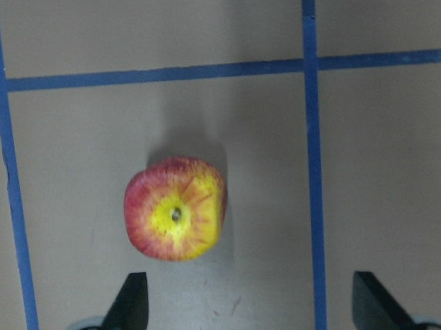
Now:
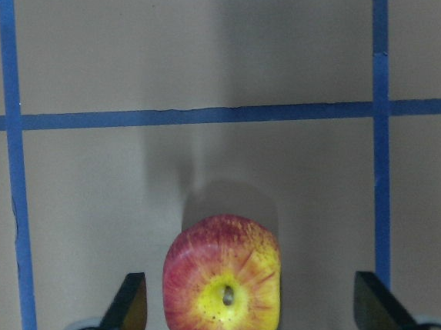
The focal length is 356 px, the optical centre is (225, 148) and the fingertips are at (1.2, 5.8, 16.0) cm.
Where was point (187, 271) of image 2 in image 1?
[142, 194]
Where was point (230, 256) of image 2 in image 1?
[175, 182]
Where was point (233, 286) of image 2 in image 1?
[180, 207]
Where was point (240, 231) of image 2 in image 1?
[186, 164]
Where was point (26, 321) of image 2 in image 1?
[20, 254]
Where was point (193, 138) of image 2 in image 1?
[152, 94]
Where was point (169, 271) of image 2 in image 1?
[128, 195]
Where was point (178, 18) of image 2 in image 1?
out of view
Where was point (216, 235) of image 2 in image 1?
[165, 167]
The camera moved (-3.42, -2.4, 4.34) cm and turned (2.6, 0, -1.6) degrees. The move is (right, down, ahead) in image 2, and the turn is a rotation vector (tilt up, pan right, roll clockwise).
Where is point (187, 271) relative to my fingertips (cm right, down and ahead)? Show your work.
Match in image 1: (142, 194)
Lens distortion: small
Corrected for the turn = (142, 194) rotated by (-2.6, 0, 1.6) degrees = (140, 208)
Disparity in y = 208 − 271 = -63 px
Pixels from centre = 208 − 148 = 60 px
Depth = (focal length × move down − pixels from centre × move ahead) ÷ disparity = (356 × (-2.4) − 60 × 4.34) ÷ (-63) = (-854.4 − 260.4) ÷ (-63) = -1114.8 ÷ (-63) = 17.7 cm
Right of the camera = (x − centre x) × depth ÷ focal length = (187 − 225) × 17.7 ÷ 356 = -1.9 cm
Down from the camera = (y − centre y) × depth ÷ focal length = (271 − 148) × 17.7 ÷ 356 = 6.1 cm
From the fingertips = (right, down, depth) − fingertips = (-1.9, 6.1, 17.7) − (1.2, 5.8, 16.0) = (-3.1, 0.3, 1.7) cm
Is that point where the fingertips would close? no
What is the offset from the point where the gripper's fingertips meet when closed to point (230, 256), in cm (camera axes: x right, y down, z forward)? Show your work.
Match in image 1: (175, 182)
Lens distortion: small
Corrected for the turn = (175, 182) rotated by (-2.6, 0, 1.6) degrees = (174, 197)
Disparity in y = 197 − 256 = -59 px
Pixels from centre = 197 − 148 = 49 px
Depth = (focal length × move down − pixels from centre × move ahead) ÷ disparity = (356 × (-2.4) − 49 × 4.34) ÷ (-59) = (-854.4 − 212.66) ÷ (-59) = -1067.06 ÷ (-59) = 18.1 cm
Right of the camera = (x − centre x) × depth ÷ focal length = (230 − 225) × 18.1 ÷ 356 = 0.3 cm
Down from the camera = (y − centre y) × depth ÷ focal length = (256 − 148) × 18.1 ÷ 356 = 5.5 cm
From the fingertips = (right, down, depth) − fingertips = (0.3, 5.5, 18.1) − (1.2, 5.8, 16.0) = (-0.9, -0.3, 2.1) cm
Is that point where the fingertips would close? no
